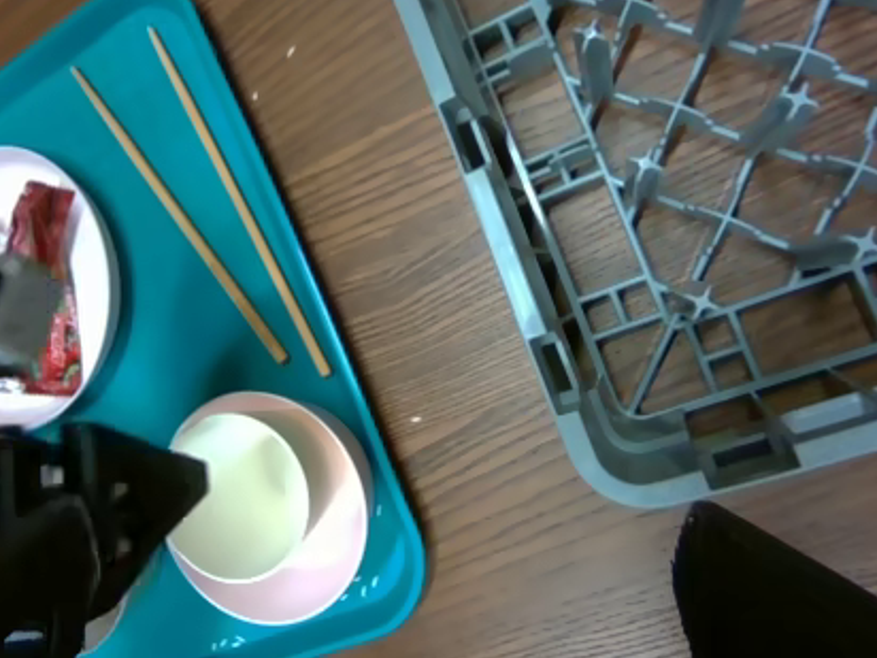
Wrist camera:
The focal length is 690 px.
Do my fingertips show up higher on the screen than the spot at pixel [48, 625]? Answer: Yes.
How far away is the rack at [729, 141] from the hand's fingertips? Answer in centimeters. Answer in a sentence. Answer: Measured at the fingertips, my distance to the rack at [729, 141] is 29.2 cm.
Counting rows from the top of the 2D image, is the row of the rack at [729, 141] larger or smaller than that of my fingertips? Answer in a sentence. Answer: The row number is smaller for the rack at [729, 141].
